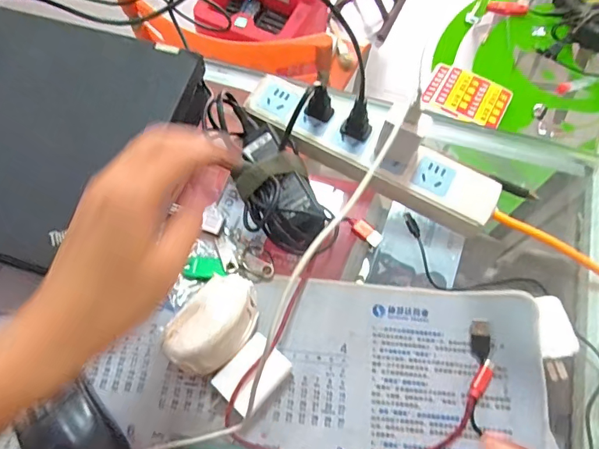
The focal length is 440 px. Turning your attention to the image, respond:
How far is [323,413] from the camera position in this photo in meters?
0.346

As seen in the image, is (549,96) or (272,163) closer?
(272,163)

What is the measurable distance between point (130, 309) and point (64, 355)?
0.033 meters

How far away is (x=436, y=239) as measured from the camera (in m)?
0.560

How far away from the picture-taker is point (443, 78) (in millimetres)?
783

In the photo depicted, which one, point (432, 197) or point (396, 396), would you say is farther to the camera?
point (432, 197)

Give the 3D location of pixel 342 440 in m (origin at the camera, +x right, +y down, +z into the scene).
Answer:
(0.032, 0.164, 0.338)

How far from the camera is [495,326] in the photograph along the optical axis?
1.200 ft

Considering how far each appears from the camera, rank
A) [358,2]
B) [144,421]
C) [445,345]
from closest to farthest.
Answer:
1. [144,421]
2. [445,345]
3. [358,2]

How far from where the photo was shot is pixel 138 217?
0.195 metres

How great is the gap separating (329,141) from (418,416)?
0.811 feet

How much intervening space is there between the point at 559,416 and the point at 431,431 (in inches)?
5.01

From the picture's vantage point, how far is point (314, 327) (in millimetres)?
372

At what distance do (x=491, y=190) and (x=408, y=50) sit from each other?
4.502ft

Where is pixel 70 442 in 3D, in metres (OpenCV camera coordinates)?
(-0.160, 0.152, 0.299)

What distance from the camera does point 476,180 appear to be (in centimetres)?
40.5

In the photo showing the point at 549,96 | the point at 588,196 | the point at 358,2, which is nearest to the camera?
the point at 588,196

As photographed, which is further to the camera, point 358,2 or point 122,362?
point 358,2

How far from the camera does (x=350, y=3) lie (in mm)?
1724

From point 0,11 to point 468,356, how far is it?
0.526 meters

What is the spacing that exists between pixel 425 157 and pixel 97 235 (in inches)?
12.22

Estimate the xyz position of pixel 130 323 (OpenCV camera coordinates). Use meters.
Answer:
(-0.080, 0.046, 0.204)

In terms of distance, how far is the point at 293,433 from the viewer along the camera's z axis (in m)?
0.338
